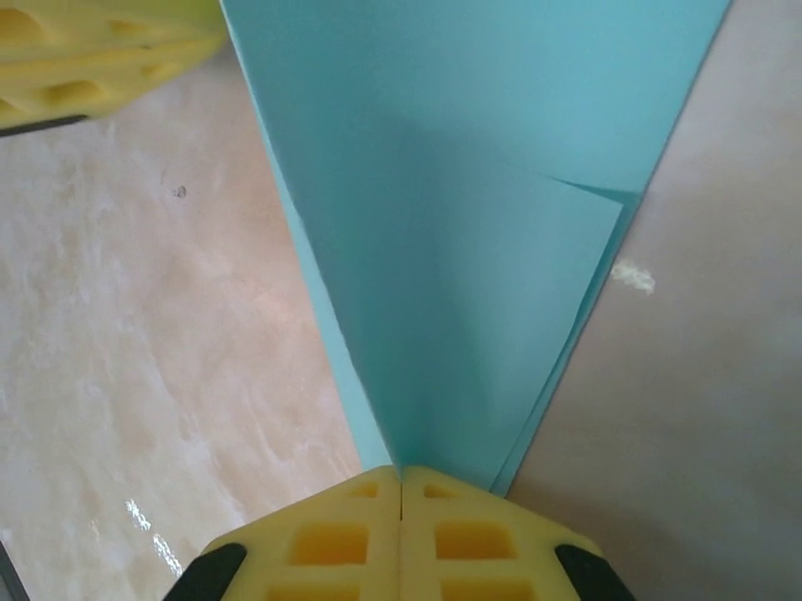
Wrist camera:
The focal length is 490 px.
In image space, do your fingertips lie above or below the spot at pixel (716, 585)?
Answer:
above
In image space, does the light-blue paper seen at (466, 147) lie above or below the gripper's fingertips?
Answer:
above
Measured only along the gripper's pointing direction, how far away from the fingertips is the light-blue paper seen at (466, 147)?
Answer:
2.5 cm
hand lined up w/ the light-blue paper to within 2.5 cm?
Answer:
no
